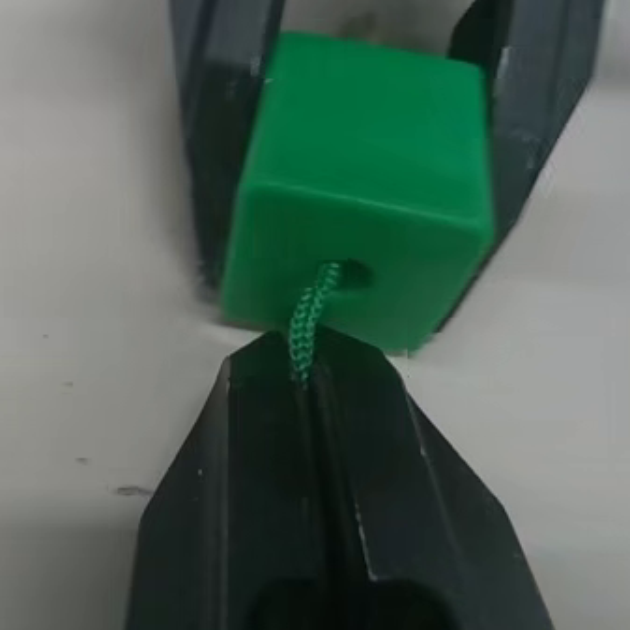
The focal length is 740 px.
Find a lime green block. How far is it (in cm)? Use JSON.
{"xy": [367, 167], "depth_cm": 9.1}
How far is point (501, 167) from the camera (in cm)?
10.0
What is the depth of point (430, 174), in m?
0.090
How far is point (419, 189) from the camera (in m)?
0.089
